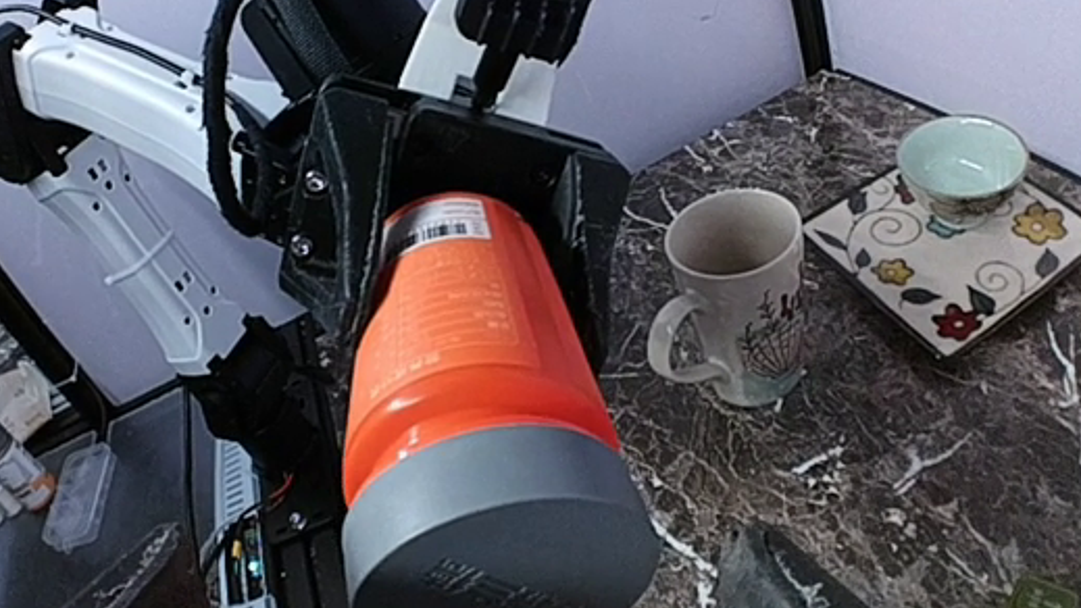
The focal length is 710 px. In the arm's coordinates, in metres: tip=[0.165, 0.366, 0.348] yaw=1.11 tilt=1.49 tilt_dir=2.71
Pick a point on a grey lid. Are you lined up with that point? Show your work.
Grey lid: at (505, 540)
Where the gripper would land if it went straight down: (465, 573)
Gap right in the picture ≈ 0.007 m
Gap up in the picture ≈ 0.004 m
Picture right, in the arm's axes = (cos(yaw), sin(yaw)) = (cos(1.11), sin(1.11)) = (0.445, 0.896)
Picture up, in the arm's axes = (-sin(yaw), cos(yaw)) = (-0.896, 0.445)
Move = gap right · picture right + gap up · picture up = 0.007 · (0.445, 0.896) + 0.004 · (-0.896, 0.445) = (0.000, 0.008) m
Goal = tip + move = (0.165, 0.366) + (0.000, 0.008) = (0.165, 0.374) m
Length of the move = √(0.000² + 0.008²) = 0.008 m
Lined up (within 0.02 m)? 0.008 < 0.02, so yes
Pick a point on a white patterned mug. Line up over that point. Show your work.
White patterned mug: at (736, 242)
Where the gripper would land if it went straight down: (465, 573)
Gap right in the picture ≈ 0.121 m
Gap up in the picture ≈ 0.341 m
Picture right, in the arm's axes = (cos(yaw), sin(yaw)) = (cos(1.11), sin(1.11)) = (0.445, 0.896)
Picture up, in the arm's axes = (-sin(yaw), cos(yaw)) = (-0.896, 0.445)
Move = gap right · picture right + gap up · picture up = 0.121 · (0.445, 0.896) + 0.341 · (-0.896, 0.445) = (-0.252, 0.260) m
Goal = tip + move = (0.165, 0.366) + (-0.252, 0.260) = (-0.087, 0.626) m
Length of the move = √((-0.252)² + 0.260²) = 0.362 m
Lined up before the move (within 0.02 m)? 0.362 ≥ 0.02, so no
